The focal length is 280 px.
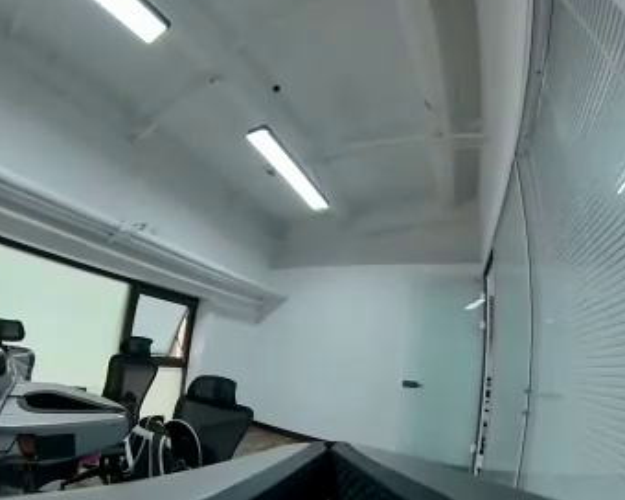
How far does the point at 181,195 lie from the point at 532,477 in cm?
326.0

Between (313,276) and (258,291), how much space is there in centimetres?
71.2

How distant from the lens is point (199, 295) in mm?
2940

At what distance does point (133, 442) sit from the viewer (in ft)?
2.897

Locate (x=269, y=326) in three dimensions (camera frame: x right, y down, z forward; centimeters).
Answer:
(-57.7, 97.8, 350.9)

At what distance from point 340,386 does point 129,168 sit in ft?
9.831

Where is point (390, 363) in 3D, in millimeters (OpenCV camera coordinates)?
(808, 1157, 2625)

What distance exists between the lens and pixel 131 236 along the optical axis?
194.2 centimetres

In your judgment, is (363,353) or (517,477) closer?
(517,477)

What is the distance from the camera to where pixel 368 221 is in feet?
11.290

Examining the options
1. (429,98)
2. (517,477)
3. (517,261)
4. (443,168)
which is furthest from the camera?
(443,168)

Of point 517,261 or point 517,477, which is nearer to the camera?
point 517,477

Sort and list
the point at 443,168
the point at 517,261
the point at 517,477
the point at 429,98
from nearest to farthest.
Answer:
the point at 517,477
the point at 517,261
the point at 429,98
the point at 443,168

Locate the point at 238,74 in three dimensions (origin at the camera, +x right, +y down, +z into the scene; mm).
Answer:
(-569, -1338, 1992)

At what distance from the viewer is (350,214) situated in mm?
3584

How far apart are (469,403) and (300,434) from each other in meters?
1.927

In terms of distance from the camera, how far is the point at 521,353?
97.1cm

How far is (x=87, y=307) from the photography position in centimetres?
210.8

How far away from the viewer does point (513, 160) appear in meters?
1.180

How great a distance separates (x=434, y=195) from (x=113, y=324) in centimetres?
365.3

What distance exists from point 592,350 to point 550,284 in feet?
1.206

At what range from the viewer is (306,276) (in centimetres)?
355.4

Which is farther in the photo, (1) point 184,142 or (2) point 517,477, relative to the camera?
(1) point 184,142
